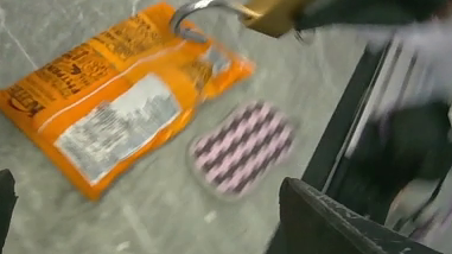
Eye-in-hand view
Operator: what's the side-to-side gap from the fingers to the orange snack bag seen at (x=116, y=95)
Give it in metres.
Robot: 0.052 m to the left
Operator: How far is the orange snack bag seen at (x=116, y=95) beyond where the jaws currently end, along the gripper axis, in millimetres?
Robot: approx. 286 mm
